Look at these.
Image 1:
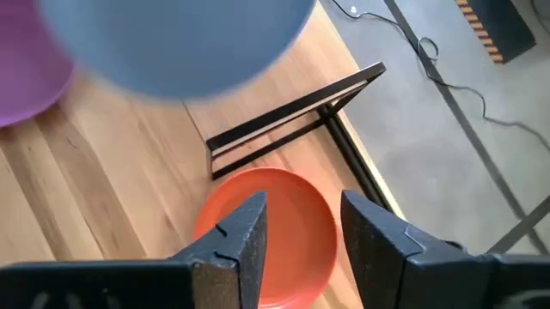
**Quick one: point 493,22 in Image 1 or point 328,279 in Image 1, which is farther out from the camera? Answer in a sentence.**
Between point 328,279 in Image 1 and point 493,22 in Image 1, the one lying at greater depth is point 493,22 in Image 1.

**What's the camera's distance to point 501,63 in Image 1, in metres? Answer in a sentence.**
The depth of point 501,63 in Image 1 is 1.885m.

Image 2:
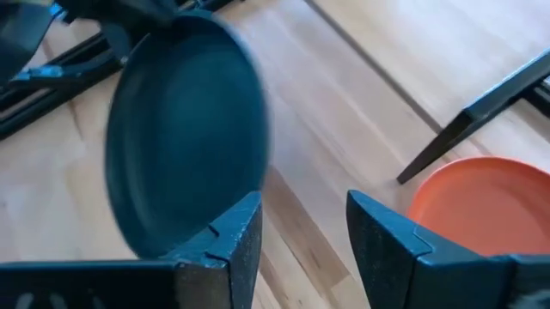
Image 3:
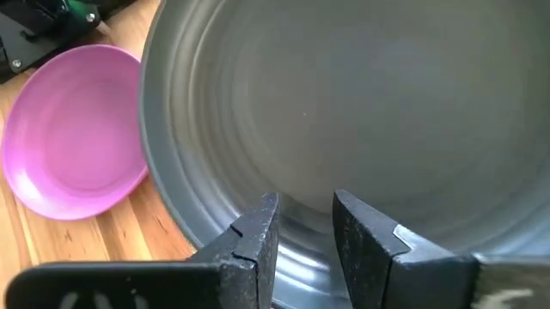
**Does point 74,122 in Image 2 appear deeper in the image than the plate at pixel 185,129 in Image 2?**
Yes

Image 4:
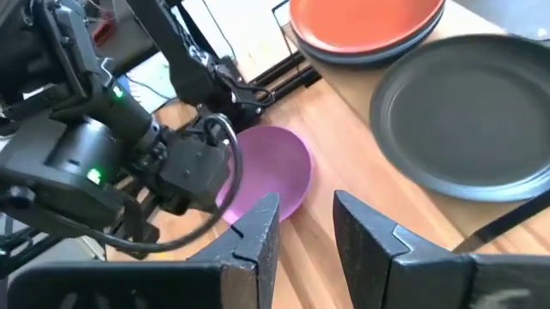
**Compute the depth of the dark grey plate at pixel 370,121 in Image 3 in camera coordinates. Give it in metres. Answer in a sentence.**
The camera sees the dark grey plate at pixel 370,121 in Image 3 at a depth of 0.127m.

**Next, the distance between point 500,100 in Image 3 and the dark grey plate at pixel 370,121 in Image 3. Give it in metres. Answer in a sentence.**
Between point 500,100 in Image 3 and the dark grey plate at pixel 370,121 in Image 3, the distance is 0.055m.

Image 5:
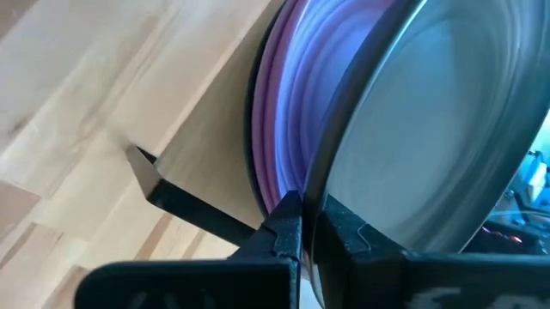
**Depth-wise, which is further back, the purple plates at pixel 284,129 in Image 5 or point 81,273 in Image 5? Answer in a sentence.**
Given the purple plates at pixel 284,129 in Image 5 and point 81,273 in Image 5, the farther one from the lens is point 81,273 in Image 5.

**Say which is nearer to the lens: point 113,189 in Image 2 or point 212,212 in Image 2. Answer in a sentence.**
Point 113,189 in Image 2 and point 212,212 in Image 2 differ in depth, and the closer of them is point 212,212 in Image 2.

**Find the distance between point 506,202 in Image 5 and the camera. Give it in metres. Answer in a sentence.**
The estimated depth of point 506,202 in Image 5 from the camera is 2.688m.

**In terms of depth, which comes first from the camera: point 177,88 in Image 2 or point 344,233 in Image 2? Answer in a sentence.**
Between point 177,88 in Image 2 and point 344,233 in Image 2, the one more in the foreground is point 177,88 in Image 2.

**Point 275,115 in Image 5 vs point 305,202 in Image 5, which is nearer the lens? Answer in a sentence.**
For point 275,115 in Image 5 versus point 305,202 in Image 5, closer to the camera is point 305,202 in Image 5.

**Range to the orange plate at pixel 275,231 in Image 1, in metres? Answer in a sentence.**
The scene depth at the orange plate at pixel 275,231 in Image 1 is 0.401m.

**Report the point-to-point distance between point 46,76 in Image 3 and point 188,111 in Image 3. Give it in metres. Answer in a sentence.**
Taking depth into account, point 46,76 in Image 3 and point 188,111 in Image 3 are 0.313m apart.

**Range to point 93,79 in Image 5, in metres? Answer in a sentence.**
Point 93,79 in Image 5 lies at roughly 0.240m from the camera.

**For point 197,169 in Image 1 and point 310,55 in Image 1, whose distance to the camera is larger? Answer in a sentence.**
Comparing how far point 197,169 in Image 1 and point 310,55 in Image 1 are from the camera, the farther is point 197,169 in Image 1.

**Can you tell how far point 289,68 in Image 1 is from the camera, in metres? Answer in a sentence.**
Point 289,68 in Image 1 sits 0.299m from the camera.

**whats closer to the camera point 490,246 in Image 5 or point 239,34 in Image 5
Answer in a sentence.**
In the depth comparison of point 490,246 in Image 5 and point 239,34 in Image 5, the closer one is point 239,34 in Image 5.

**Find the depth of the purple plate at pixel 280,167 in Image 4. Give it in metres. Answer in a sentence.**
From where the picture was taken, the purple plate at pixel 280,167 in Image 4 is about 0.514m away.

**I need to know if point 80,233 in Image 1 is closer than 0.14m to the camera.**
No

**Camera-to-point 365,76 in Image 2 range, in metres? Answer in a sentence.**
From the lens, point 365,76 in Image 2 is about 0.402m away.

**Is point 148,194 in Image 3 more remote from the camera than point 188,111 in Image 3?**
Yes

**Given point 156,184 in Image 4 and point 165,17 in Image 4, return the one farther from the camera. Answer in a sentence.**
Ranking point 156,184 in Image 4 and point 165,17 in Image 4 by depth, the farther comes out as point 165,17 in Image 4.

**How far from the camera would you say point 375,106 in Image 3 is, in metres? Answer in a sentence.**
Point 375,106 in Image 3 has a depth from the camera of 0.127m.

